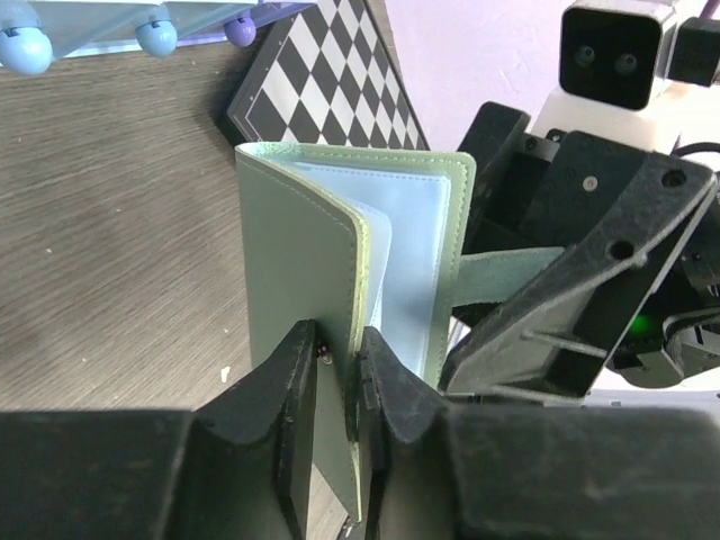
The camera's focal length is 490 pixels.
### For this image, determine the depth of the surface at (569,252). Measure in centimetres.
17.4cm

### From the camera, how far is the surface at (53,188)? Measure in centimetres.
21.9cm

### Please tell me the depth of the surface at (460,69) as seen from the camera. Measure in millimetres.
682mm

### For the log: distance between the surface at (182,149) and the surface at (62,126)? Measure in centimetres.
7.7cm

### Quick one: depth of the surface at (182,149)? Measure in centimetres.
29.4cm

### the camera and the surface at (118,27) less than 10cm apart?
no

